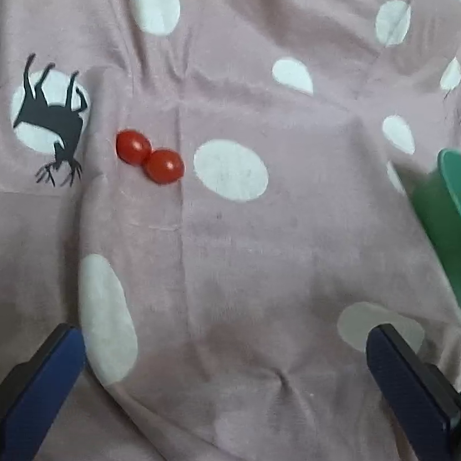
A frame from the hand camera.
1. Which way should the pink spotted cloth near (x=304, y=46) slide to get farther from the centre of the photo, left or right?
right
2. Assuming x increases rightward, does the pink spotted cloth near (x=304, y=46) have a smaller x-coordinate than the image's centre pixel?
no
